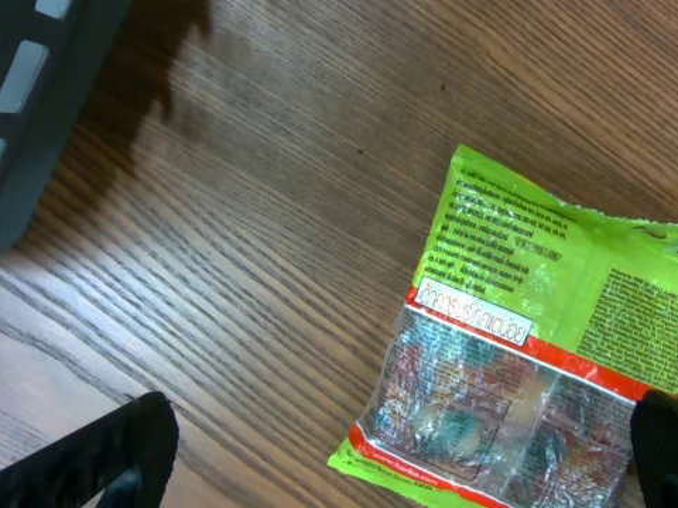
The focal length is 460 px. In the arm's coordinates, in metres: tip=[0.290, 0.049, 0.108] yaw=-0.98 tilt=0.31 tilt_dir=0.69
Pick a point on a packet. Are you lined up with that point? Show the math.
Packet: pixel (572, 308)
Where the gripper would land: (412, 298)
Offset right in the picture ≈ 0.066 m
Offset up in the picture ≈ -0.001 m
Picture right, in the arm's axes = (cos(yaw), sin(yaw)) = (cos(-0.98), sin(-0.98)) = (0.557, -0.830)
Picture up, in the arm's axes = (-sin(yaw), cos(yaw)) = (0.830, 0.557)
Move = offset right × picture right + offset up × picture up = 0.066 × (0.557, -0.830) + (-0.001) × (0.830, 0.557) = (0.036, -0.055) m
Goal = tip + move = (0.290, 0.049) + (0.036, -0.055) = (0.326, -0.006) m
Length of the move = √(0.036² + (-0.055)²) = 0.066 m
Lined up (within 0.02 m)? 0.066 ≥ 0.02, so no
